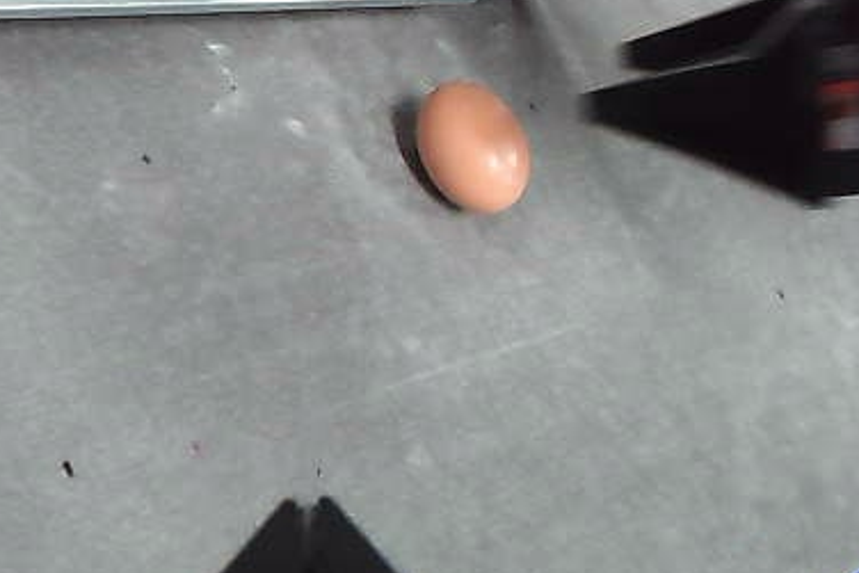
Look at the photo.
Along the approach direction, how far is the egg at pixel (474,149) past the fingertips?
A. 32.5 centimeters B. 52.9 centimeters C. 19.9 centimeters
A
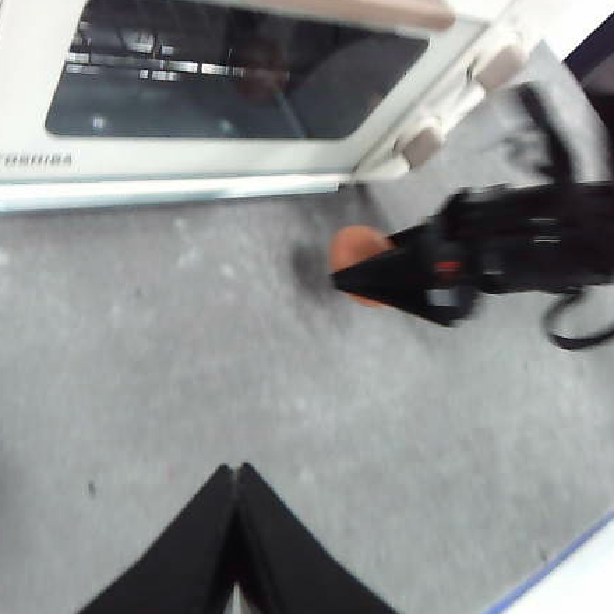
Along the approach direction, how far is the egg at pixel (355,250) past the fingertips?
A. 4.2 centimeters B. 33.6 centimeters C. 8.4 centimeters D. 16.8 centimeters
B
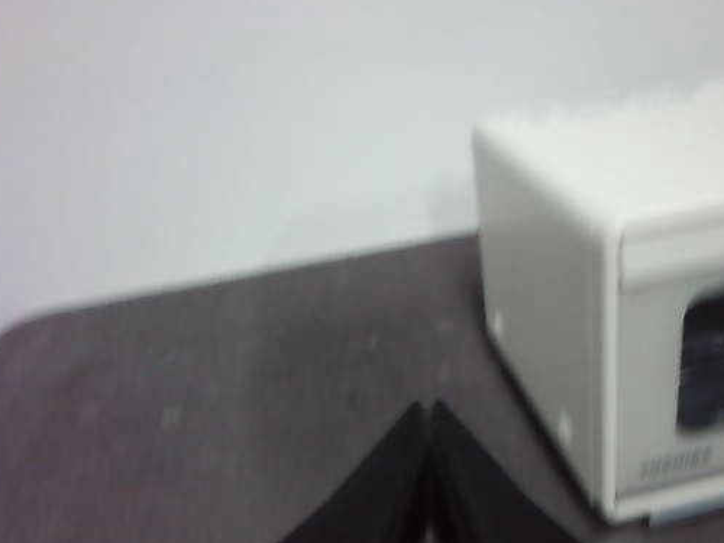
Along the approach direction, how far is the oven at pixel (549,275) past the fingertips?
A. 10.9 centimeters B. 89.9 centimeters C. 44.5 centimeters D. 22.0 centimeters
D
